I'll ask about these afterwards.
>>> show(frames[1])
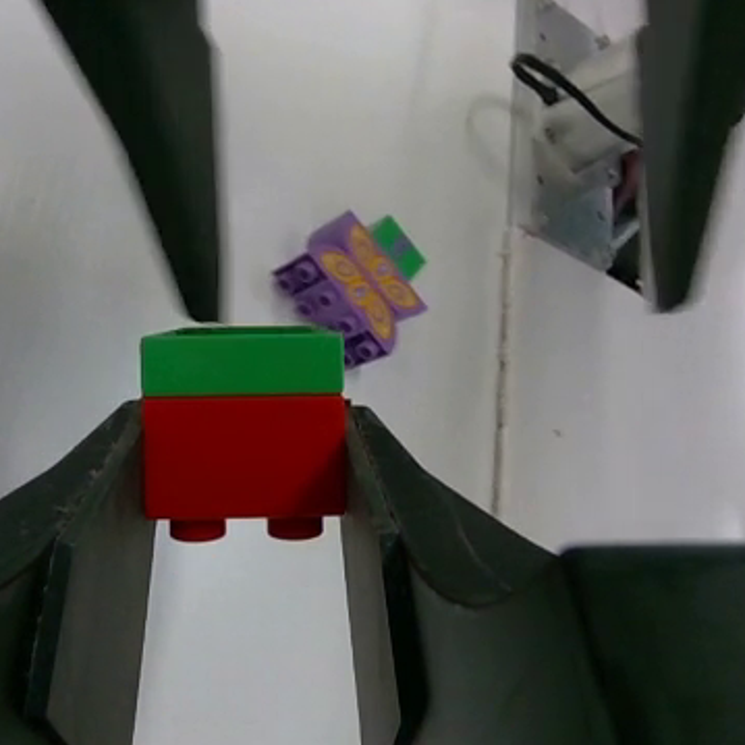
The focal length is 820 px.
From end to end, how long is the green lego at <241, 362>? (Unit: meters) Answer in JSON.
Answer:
{"result_m": 0.031}
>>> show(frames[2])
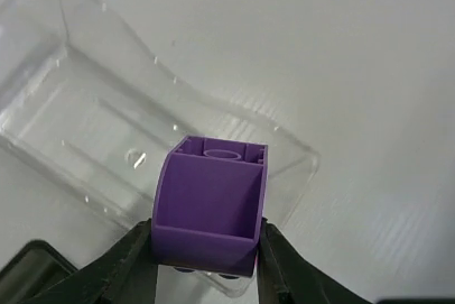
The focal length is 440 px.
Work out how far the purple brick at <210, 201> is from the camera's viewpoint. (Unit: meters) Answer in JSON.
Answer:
{"result_m": 0.134}
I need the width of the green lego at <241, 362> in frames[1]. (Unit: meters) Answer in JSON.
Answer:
{"result_m": 0.011}
